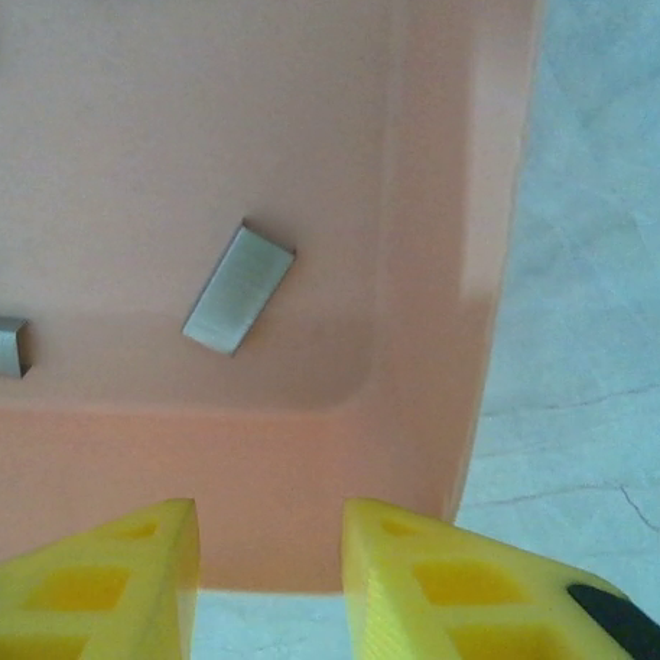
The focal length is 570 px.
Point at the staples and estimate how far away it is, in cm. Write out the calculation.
Location: (237, 288)
Edges: (210, 277), (263, 307)
Apparent size = √((263 - 210)² + (307 - 277)²) = 61 px
True size ≈ 1.2 cm
Depth = focal length × true size / apparent size = 570 × 1.2 / 61 = 11.2 cm
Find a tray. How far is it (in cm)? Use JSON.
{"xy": [439, 184], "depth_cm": 10.5}
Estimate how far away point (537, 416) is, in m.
0.128
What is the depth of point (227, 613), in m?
0.164
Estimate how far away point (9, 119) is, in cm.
11.0
